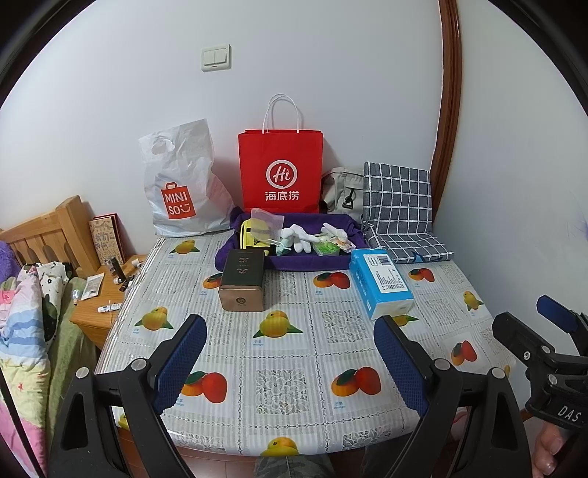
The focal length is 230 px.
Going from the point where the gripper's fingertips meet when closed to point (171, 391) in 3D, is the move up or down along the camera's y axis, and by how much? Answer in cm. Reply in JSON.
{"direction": "down", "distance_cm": 1.8}

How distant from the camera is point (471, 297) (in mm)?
443

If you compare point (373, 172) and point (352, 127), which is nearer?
point (373, 172)

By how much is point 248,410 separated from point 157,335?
222 mm

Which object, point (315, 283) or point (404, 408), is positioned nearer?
point (404, 408)

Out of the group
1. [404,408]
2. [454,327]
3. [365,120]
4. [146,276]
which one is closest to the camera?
[404,408]

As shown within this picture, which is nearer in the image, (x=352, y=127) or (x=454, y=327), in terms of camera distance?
(x=454, y=327)

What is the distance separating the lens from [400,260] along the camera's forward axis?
1.759 feet

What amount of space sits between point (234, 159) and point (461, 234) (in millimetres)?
834

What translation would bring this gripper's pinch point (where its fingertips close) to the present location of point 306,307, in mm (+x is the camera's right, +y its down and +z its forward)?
(32, 68, 306)

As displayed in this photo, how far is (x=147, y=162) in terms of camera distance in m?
0.458

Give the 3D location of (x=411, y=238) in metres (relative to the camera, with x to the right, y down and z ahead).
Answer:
(0.371, -0.051, 0.624)

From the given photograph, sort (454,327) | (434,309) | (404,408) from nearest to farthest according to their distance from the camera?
(404,408)
(454,327)
(434,309)

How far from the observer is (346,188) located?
2.124ft

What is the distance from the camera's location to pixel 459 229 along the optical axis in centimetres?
65.7

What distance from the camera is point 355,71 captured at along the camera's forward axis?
20.01 inches

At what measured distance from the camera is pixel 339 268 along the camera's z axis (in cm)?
52.3

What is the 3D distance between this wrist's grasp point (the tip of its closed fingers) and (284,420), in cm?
24.2

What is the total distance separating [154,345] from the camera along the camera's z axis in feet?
1.107

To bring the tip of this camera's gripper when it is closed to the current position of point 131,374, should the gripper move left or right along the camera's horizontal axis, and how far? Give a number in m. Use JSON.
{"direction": "left", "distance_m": 0.058}

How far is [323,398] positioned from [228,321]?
0.728 feet

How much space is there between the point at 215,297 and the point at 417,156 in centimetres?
82.3

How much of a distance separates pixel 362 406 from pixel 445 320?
273 millimetres

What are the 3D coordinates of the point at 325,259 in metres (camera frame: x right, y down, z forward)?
(0.081, 0.010, 0.509)

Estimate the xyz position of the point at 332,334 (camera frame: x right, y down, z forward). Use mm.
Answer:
(76, 141, 385)

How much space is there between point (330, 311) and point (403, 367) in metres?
0.362

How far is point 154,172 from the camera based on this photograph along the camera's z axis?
1.543 ft
